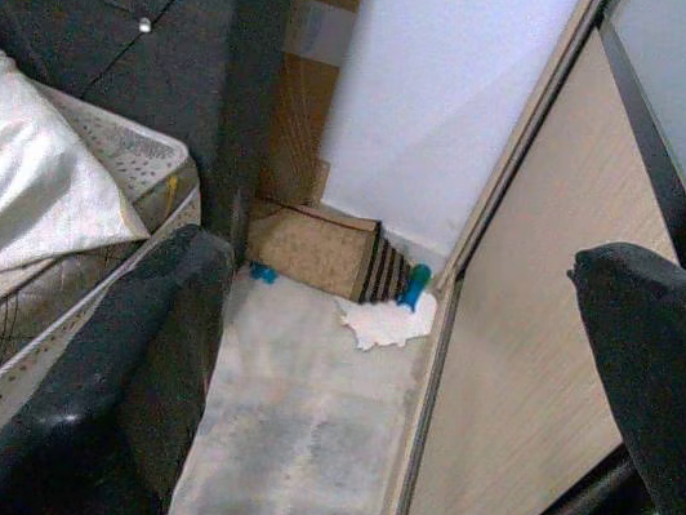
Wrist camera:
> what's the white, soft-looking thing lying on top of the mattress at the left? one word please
pillow
> Give me the depth of the crumpled white paper @ (386, 320). No need to be exact.
Relative to the camera, the crumpled white paper @ (386, 320) sits at a depth of 1110 mm.
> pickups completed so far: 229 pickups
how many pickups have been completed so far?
229 pickups have been completed so far.
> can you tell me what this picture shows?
a narrow strip of pale floor between a bed and a wood-look sliding panel, with a brown box-like item, a torn white piece and some blue things near the wall.
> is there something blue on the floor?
yes, there is
